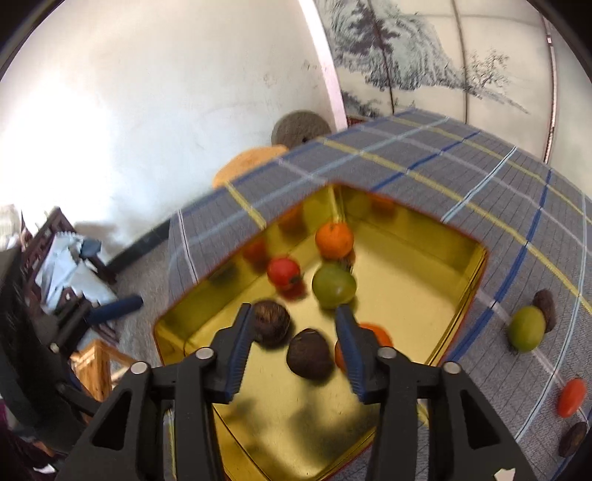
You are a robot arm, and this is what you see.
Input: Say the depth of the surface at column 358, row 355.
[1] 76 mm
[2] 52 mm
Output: [1] 76 mm
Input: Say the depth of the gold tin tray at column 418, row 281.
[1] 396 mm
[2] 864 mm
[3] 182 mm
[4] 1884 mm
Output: [3] 182 mm
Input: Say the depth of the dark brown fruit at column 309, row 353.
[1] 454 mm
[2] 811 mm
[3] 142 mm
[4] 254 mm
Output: [3] 142 mm
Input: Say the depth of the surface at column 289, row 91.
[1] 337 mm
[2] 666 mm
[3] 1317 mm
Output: [3] 1317 mm
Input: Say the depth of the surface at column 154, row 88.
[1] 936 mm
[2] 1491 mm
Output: [1] 936 mm
